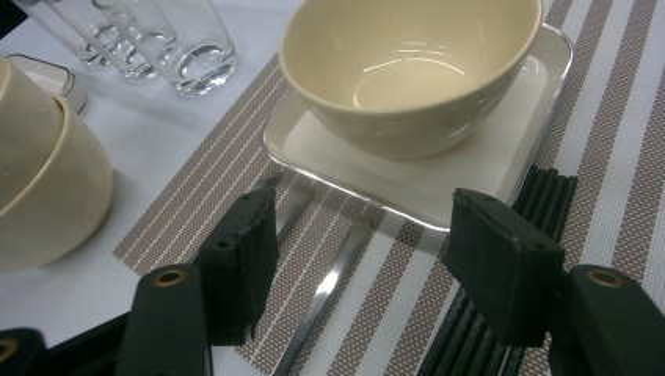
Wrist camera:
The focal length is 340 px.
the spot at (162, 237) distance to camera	22 cm
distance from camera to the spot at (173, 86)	28 cm
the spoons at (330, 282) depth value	18 cm
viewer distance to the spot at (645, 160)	17 cm
